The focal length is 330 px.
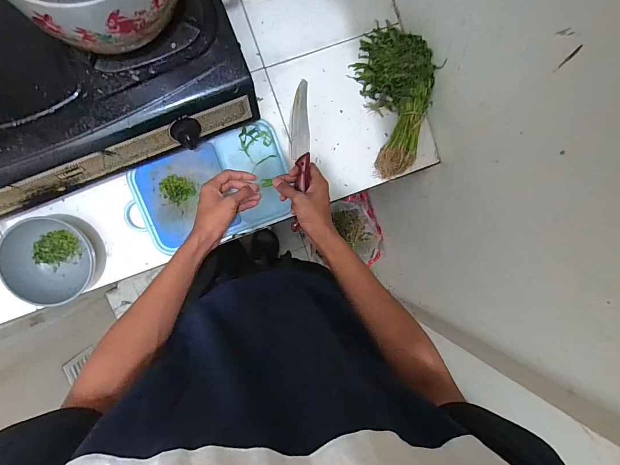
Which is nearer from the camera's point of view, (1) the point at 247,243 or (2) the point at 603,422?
(2) the point at 603,422

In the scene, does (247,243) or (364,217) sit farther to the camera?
(247,243)

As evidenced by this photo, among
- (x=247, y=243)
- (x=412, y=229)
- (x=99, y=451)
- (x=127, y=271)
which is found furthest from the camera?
(x=247, y=243)

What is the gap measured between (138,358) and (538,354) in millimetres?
698

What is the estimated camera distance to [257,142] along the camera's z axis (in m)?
0.67

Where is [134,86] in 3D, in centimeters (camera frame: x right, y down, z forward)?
(-28.6, -23.6, 52.3)

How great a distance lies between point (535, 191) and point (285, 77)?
0.48 metres

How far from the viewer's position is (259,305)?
39.6 centimetres

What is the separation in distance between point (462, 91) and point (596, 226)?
1.001 ft

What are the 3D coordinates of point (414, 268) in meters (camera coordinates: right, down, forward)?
(0.316, 0.113, 1.022)

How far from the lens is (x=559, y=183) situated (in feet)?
1.63

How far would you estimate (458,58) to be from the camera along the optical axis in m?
0.60

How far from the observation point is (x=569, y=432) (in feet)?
1.87

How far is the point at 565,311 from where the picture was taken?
55.9cm

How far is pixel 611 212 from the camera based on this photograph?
448 millimetres

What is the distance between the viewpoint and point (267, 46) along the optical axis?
26.15 inches

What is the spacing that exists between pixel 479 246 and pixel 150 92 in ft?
2.25

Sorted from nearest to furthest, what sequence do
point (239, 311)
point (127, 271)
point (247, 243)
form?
point (239, 311)
point (127, 271)
point (247, 243)

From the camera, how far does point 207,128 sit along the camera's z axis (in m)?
0.60

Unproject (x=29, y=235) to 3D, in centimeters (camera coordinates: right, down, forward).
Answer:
(-52.6, 0.7, 57.2)

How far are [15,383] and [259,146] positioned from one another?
0.86 m

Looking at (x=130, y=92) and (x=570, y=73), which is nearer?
(x=570, y=73)

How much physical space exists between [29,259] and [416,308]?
3.373ft
